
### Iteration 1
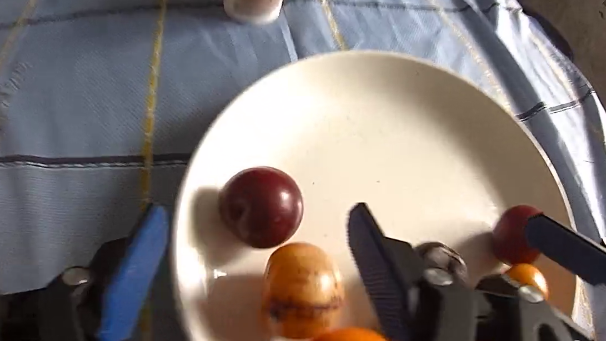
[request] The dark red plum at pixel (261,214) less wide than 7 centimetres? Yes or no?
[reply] yes
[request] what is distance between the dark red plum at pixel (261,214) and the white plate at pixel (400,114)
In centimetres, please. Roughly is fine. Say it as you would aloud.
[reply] fourteen centimetres
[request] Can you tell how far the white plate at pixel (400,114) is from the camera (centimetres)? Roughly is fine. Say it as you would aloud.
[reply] twenty-three centimetres

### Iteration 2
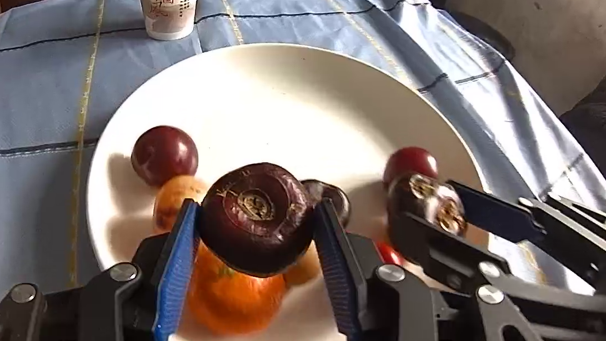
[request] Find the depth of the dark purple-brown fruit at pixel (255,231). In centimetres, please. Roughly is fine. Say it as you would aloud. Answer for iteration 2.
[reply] eleven centimetres
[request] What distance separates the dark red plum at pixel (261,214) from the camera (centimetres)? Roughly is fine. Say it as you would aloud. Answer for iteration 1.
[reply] fifteen centimetres
